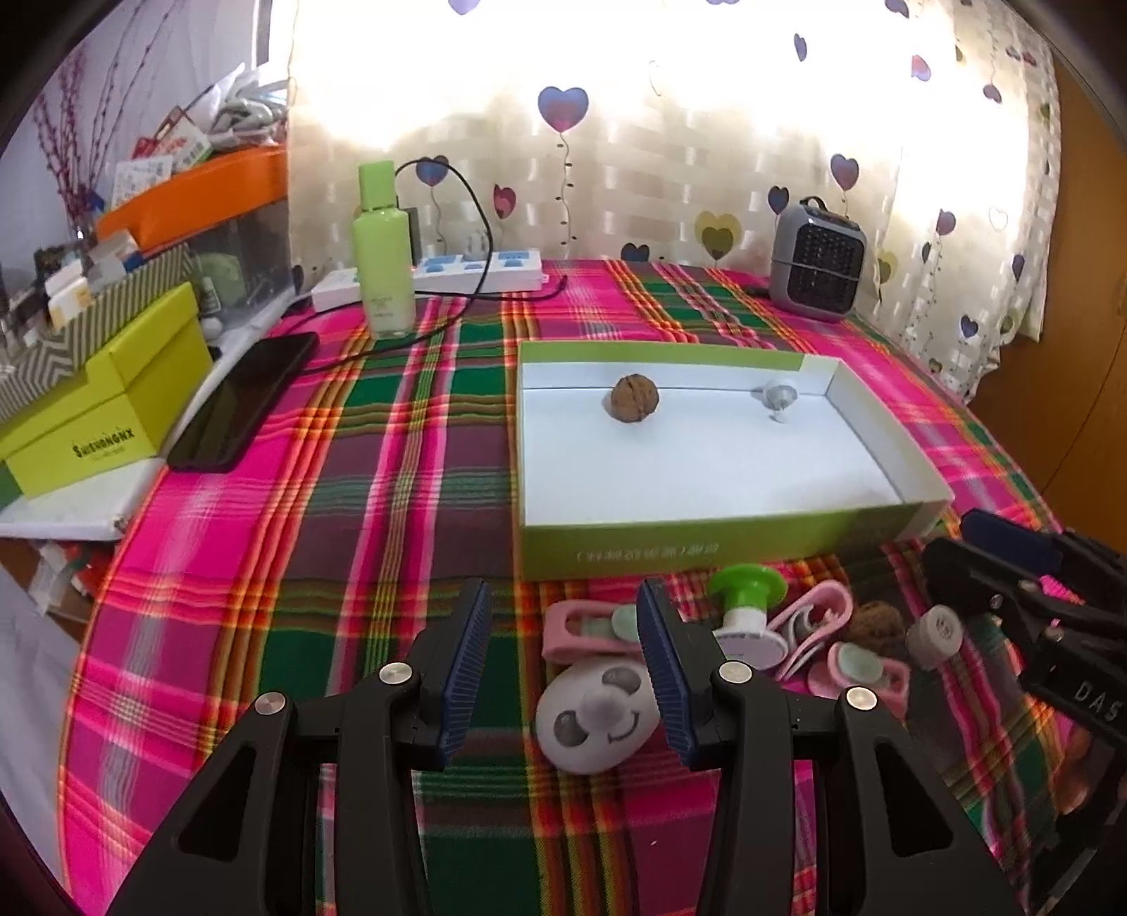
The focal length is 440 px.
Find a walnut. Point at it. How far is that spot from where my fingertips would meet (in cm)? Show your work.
Where the fingertips would meet: at (562, 592), depth ≈ 13.1 cm
Walnut: at (634, 399), depth ≈ 24.3 cm
Ahead = object depth - fingertip depth = 24.3 - 13.1 = 11.2 cm
Right of the fingertips ≈ 4.1 cm
Down from the fingertips ≈ -8.0 cm
Total distance = √(ahead² + right² + down²) = √(11.2² + 4.1² + (-8.0)²) = 14.4 cm
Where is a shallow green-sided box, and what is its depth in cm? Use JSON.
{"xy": [705, 547], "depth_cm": 16.8}
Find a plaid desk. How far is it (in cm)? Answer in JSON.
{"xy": [353, 494], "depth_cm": 20.9}
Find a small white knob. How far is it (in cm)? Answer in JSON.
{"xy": [780, 399], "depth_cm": 26.2}
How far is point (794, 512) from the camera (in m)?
0.161
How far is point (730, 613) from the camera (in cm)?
14.6
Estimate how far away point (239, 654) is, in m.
0.139
